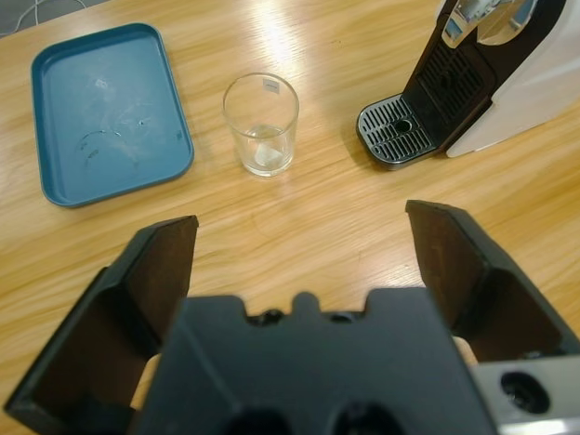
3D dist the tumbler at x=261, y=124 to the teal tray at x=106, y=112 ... 19.2 centimeters
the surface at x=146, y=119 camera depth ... 35.4 centimeters
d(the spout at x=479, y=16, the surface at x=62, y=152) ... 43.5 centimeters
